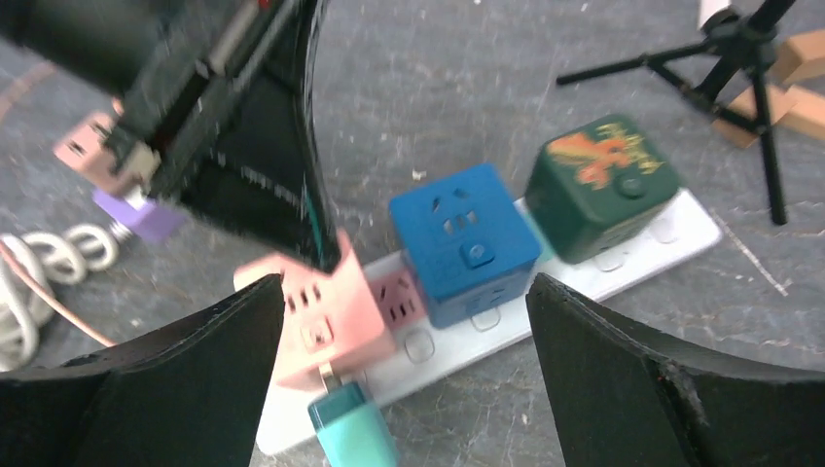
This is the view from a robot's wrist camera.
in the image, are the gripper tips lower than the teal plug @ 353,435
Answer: No.
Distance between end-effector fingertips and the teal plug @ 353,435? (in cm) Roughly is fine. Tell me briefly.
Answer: About 8 cm from the teal plug @ 353,435.
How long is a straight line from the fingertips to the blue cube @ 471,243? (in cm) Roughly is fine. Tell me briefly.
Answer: Something like 6 cm.
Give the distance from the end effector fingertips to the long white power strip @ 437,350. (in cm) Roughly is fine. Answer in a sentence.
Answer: It measures 11 cm.
